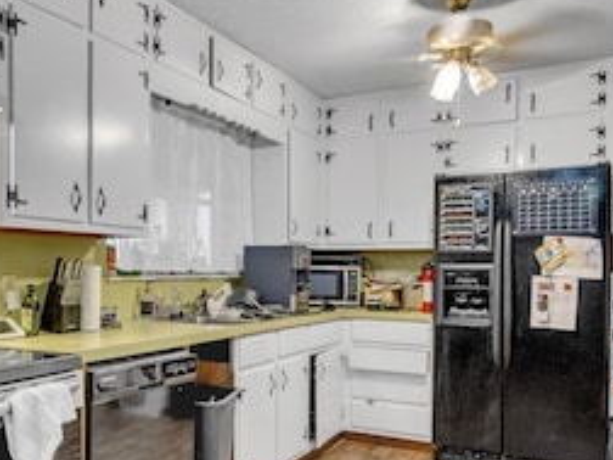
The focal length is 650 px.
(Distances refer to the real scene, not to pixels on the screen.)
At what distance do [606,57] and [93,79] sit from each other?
3.30 m

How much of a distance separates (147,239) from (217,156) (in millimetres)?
943

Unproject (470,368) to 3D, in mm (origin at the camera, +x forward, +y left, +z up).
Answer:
(4156, -979, -866)

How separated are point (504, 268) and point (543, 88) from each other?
133 cm

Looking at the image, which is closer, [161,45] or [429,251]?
[161,45]

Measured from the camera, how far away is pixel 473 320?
4.17 metres

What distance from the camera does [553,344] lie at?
399 cm

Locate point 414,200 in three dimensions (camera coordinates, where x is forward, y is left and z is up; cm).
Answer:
(491, -75, 20)

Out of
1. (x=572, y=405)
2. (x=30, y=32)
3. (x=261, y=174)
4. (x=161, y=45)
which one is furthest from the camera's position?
(x=261, y=174)

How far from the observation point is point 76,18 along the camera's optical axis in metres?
2.69

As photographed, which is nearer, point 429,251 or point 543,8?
point 543,8

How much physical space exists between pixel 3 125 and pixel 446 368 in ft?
9.93

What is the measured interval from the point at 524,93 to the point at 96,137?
3.05 m

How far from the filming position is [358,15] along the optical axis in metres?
3.60

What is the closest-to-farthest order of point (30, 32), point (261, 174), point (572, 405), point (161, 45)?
point (30, 32)
point (161, 45)
point (572, 405)
point (261, 174)

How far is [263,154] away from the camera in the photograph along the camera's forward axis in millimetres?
4734

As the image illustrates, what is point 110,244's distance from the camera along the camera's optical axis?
10.8 ft

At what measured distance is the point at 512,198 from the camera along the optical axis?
4145 mm

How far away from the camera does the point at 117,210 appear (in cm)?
294

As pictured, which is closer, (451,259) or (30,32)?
(30,32)

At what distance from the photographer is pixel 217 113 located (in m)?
3.87

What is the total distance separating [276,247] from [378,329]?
0.90 meters

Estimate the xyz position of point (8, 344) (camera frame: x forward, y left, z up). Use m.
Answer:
(2.33, 1.14, -0.44)
